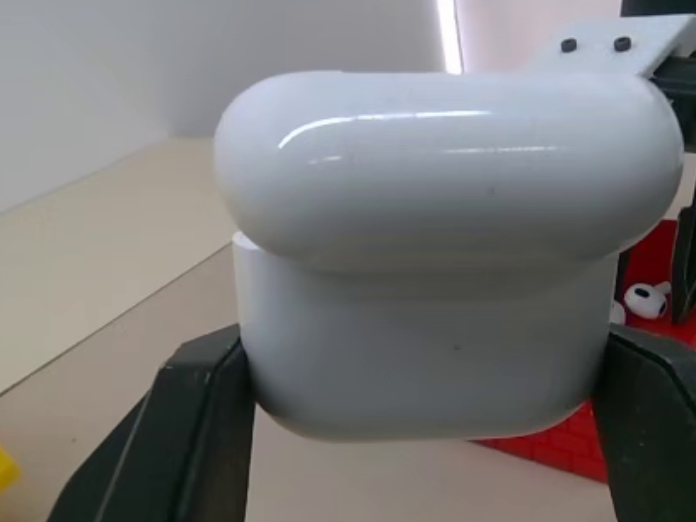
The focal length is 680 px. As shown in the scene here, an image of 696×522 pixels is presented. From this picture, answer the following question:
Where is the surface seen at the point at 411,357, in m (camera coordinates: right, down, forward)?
(0.008, 0.013, 0.086)

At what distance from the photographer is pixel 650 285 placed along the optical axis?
0.962ft

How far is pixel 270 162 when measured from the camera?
0.069 meters

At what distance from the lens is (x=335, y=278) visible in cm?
8.1

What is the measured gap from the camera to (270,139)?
0.069 metres

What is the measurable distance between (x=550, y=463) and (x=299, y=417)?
6.14 inches

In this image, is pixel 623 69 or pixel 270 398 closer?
pixel 270 398

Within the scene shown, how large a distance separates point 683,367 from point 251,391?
0.181 feet

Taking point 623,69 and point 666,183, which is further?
point 623,69

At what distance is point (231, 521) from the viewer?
0.077 m

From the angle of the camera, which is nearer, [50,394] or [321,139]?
[321,139]

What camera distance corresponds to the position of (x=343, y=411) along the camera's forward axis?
89mm

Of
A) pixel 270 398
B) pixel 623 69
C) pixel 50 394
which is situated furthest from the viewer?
pixel 50 394

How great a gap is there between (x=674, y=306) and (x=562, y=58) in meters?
0.116

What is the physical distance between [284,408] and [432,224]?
1.39 inches

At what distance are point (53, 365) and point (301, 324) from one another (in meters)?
0.332

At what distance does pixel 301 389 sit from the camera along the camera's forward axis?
0.088 m

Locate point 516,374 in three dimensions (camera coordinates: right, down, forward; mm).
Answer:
(22, 15, 87)

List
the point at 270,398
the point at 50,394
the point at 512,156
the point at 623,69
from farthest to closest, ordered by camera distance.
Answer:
the point at 50,394
the point at 623,69
the point at 270,398
the point at 512,156

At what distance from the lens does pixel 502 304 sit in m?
0.083

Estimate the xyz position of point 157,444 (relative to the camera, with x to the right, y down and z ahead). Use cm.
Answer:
(-1.9, 1.8, 6.6)

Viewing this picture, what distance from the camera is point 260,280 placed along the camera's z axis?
8.3cm

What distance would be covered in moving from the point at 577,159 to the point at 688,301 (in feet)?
0.782
